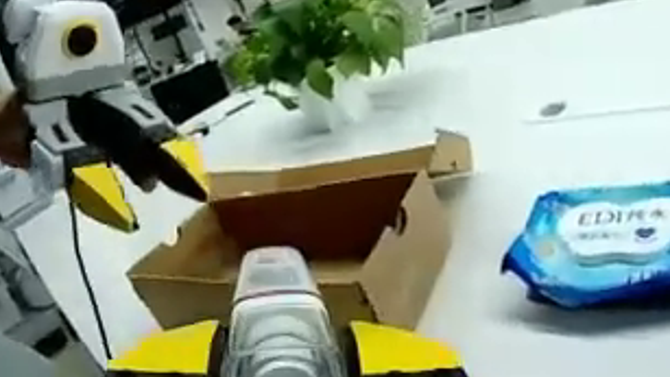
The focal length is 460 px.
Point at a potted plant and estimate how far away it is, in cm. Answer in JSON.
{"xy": [308, 51], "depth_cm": 84.2}
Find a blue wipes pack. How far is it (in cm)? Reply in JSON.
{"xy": [594, 247], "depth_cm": 26.3}
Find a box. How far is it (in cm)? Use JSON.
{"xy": [365, 221], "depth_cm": 45.9}
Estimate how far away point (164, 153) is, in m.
0.280
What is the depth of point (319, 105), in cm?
92.0
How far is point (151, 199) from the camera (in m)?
1.060
